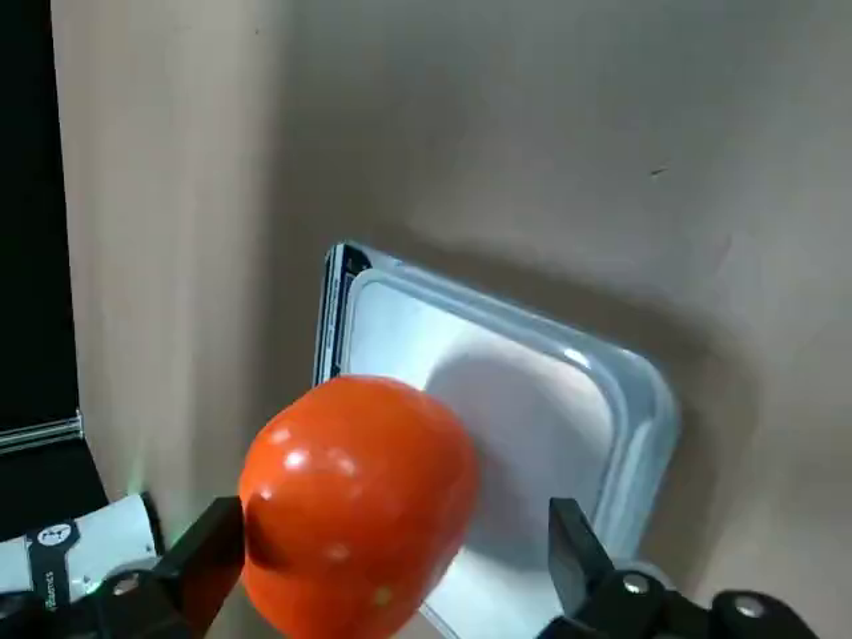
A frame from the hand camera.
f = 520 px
[request] Which is closer to the hand's fingertips, the tomato at pixel [361, 505] or the silver plate at pixel [513, 426]?
[reply] That's the tomato.
